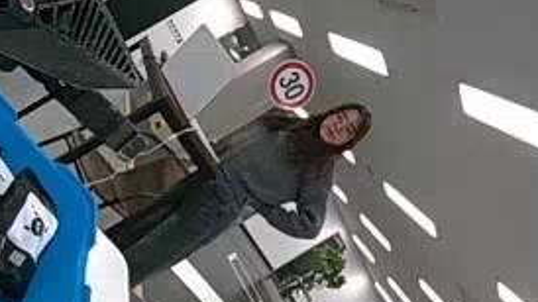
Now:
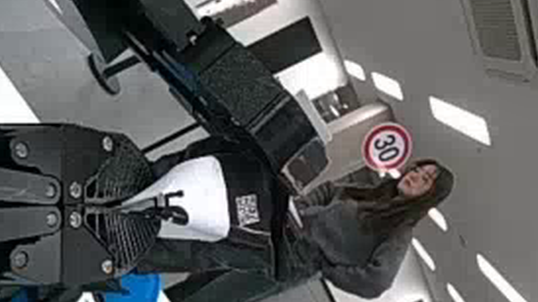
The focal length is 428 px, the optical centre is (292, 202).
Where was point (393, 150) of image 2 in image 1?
[298, 87]
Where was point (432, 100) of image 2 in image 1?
[331, 36]
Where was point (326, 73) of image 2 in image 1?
[223, 14]
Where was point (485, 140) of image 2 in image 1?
[383, 71]
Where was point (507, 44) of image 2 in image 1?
out of view
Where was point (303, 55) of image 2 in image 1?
out of view
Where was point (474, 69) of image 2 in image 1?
[367, 2]
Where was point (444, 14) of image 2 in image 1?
out of view
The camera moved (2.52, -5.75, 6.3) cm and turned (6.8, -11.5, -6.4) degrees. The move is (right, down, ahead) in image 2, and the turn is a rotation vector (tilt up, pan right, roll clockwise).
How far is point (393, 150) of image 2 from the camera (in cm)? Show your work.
Same point in image 1: (298, 87)
Lens distortion: small
Corrected for the turn = (298, 87) rotated by (-6.8, 11.5, 6.4) degrees = (394, 144)
Parallax in y = 144 − 150 = -6 px, too small to triangulate
Estimated depth ≈ 393.2 cm
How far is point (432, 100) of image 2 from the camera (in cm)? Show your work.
Same point in image 1: (331, 36)
Lens distortion: small
Corrected for the turn = (331, 36) rotated by (-6.8, 11.5, 6.4) degrees = (433, 97)
Parallax in y = 97 − 100 = -3 px, too small to triangulate
Estimated depth ≈ 475.0 cm
